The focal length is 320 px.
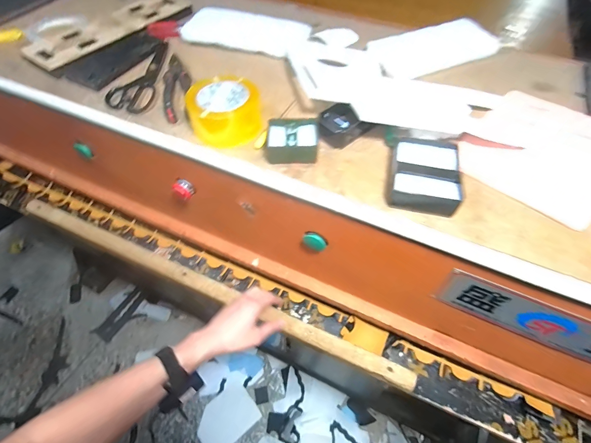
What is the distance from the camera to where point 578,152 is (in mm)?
489

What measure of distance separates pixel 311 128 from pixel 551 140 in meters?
0.385

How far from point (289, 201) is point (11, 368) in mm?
1665

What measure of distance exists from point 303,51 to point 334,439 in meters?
1.417

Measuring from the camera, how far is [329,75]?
1.740ft

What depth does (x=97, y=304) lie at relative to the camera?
162.5cm

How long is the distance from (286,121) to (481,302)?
39.6 cm

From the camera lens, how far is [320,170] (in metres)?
0.473

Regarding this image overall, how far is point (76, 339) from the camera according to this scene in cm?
155.3

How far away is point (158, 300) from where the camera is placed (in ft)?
5.296

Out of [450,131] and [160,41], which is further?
[160,41]

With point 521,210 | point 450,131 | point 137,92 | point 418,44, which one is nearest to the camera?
point 521,210

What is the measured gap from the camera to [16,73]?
2.082ft

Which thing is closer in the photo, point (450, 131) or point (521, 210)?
point (521, 210)

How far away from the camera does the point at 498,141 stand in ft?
1.638

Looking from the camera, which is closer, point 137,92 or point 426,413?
point 137,92

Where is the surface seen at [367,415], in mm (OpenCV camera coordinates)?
(306, 825, 1341)

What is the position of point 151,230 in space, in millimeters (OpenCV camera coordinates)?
(-366, 24, 800)

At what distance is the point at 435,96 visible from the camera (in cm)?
54.7

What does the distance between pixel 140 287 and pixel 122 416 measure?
1398 millimetres

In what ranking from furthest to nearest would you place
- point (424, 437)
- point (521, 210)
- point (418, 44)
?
1. point (424, 437)
2. point (418, 44)
3. point (521, 210)

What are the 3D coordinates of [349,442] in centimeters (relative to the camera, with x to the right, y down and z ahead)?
(22.1, 89.6, 128.3)

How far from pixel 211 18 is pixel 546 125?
2.241 ft
